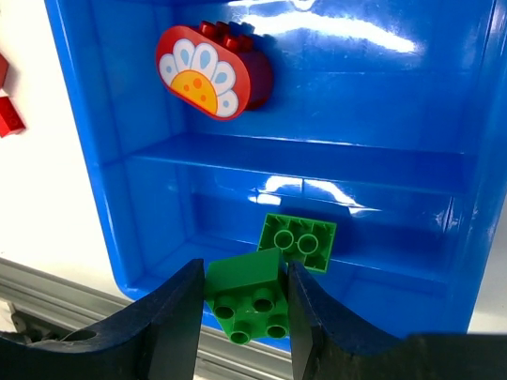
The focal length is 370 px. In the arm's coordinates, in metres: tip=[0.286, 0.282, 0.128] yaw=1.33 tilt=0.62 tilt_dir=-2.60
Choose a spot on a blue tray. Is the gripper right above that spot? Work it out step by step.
Blue tray: pixel (386, 133)
Going straight down, the gripper lands at: (245, 269)
Error right in the picture ≈ 0.032 m
Error up in the picture ≈ 0.038 m
Picture right, in the arm's axes = (cos(yaw), sin(yaw)) = (cos(1.33), sin(1.33)) = (0.238, 0.971)
Picture up, in the arm's axes = (-sin(yaw), cos(yaw)) = (-0.971, 0.238)
Move = error right × picture right + error up × picture up = 0.032 × (0.238, 0.971) + 0.038 × (-0.971, 0.238) = (-0.029, 0.040) m
Goal = tip + move = (0.286, 0.282) + (-0.029, 0.040) = (0.257, 0.322) m
Length of the move = √((-0.029)² + 0.040²) = 0.049 m
Lined up (within 0.02 m)? 0.049 ≥ 0.02, so no
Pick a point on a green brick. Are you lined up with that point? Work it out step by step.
Green brick: pixel (304, 239)
Going straight down, the gripper lands at: (245, 269)
Error right in the picture ≈ -0.004 m
Error up in the picture ≈ -0.026 m, after correcting for the viewing angle (in raw pixels, the point is above the landing spot)
Picture right, in the arm's axes = (cos(yaw), sin(yaw)) = (cos(1.33), sin(1.33)) = (0.238, 0.971)
Picture up, in the arm's axes = (-sin(yaw), cos(yaw)) = (-0.971, 0.238)
Move = error right × picture right + error up × picture up = -0.004 × (0.238, 0.971) + (-0.026) × (-0.971, 0.238) = (0.024, -0.010) m
Goal = tip + move = (0.286, 0.282) + (0.024, -0.010) = (0.310, 0.272) m
Length of the move = √(0.024² + (-0.010)²) = 0.026 m
Lined up (within 0.02 m)? 0.026 ≥ 0.02, so no
